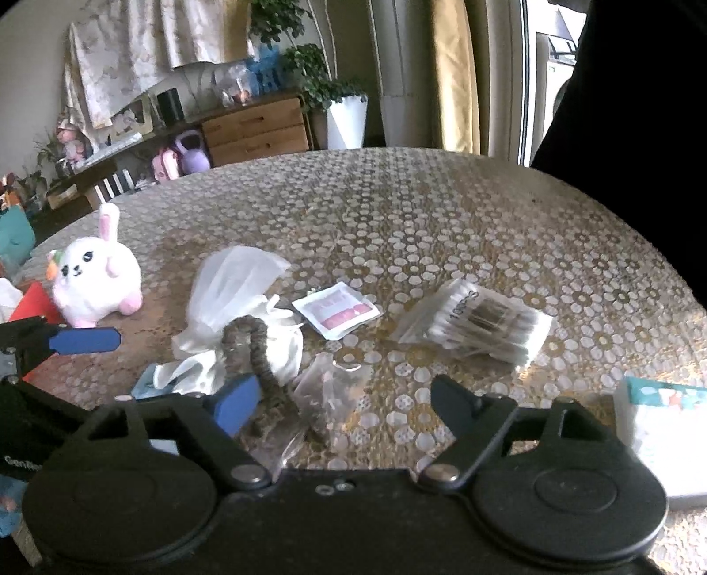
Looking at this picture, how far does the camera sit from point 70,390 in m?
0.225

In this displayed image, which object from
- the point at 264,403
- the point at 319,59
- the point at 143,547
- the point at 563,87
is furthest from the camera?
the point at 319,59

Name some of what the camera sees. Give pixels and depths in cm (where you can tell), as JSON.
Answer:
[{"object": "red box", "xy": [36, 305]}, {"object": "red-and-white sachet", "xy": [336, 310], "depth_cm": 24.4}, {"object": "rope", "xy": [261, 354]}, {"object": "small clear packet", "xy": [327, 385]}, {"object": "tissue pack", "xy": [663, 429]}]

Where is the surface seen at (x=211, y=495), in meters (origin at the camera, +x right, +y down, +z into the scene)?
(-0.024, 0.034, 0.047)

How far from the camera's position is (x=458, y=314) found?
210 mm

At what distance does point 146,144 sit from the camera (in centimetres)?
149.2

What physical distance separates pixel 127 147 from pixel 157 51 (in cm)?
58.0

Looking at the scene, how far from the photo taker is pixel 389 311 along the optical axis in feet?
0.820

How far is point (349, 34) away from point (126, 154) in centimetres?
142.8

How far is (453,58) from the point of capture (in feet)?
3.474

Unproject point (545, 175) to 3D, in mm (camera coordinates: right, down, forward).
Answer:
(297, -190, 402)

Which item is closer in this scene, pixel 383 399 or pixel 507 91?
pixel 383 399

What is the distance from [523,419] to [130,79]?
2.122 metres

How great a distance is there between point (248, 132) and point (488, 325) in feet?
5.251

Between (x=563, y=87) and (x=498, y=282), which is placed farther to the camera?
(x=563, y=87)

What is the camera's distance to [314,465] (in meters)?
0.171

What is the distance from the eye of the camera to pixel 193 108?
1.546m

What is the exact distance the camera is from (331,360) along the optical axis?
0.221 metres
